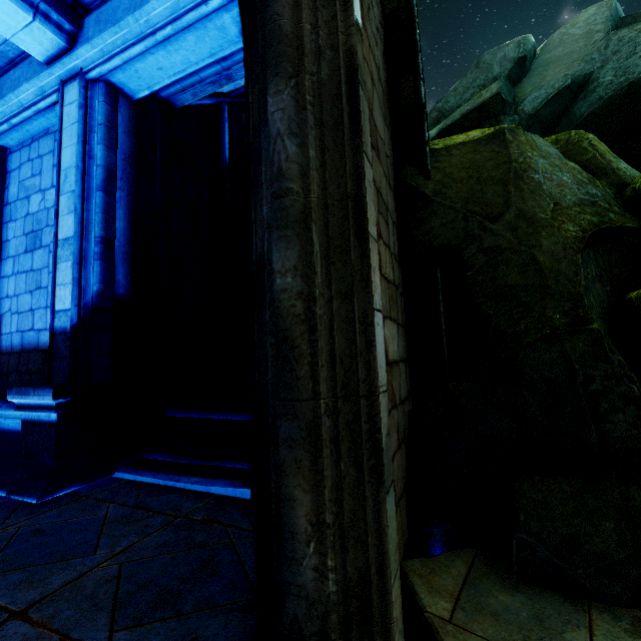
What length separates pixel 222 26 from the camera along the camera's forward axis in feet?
13.1

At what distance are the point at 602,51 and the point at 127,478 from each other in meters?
16.2

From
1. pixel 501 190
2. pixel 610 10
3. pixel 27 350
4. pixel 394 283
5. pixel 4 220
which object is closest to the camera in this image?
pixel 394 283

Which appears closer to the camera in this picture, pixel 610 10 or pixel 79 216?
pixel 79 216

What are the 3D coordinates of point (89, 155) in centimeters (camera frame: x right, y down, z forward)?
(-326, -232, 452)

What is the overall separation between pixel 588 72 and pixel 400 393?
13506 millimetres

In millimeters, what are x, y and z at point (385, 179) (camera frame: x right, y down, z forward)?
(571, -1243, 2832)

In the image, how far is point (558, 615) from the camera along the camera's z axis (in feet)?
5.30

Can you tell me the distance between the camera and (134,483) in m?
3.87

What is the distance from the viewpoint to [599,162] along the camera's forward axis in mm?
3539

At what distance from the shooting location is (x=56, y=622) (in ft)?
5.94

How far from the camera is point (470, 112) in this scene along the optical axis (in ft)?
40.0

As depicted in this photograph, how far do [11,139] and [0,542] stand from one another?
663 cm

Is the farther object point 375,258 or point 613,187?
point 613,187

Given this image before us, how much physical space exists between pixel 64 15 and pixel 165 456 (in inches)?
236

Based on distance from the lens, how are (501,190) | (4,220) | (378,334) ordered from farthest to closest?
(4,220)
(501,190)
(378,334)

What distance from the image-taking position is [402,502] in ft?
7.74

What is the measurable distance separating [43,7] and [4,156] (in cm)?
320

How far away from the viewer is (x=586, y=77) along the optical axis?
1007 cm

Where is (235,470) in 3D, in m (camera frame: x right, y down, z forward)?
(-0.98, 1.73, 3.71)

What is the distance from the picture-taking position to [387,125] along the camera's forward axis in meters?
3.24

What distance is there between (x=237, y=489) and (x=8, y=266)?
5862 mm

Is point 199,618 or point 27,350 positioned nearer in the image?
point 199,618
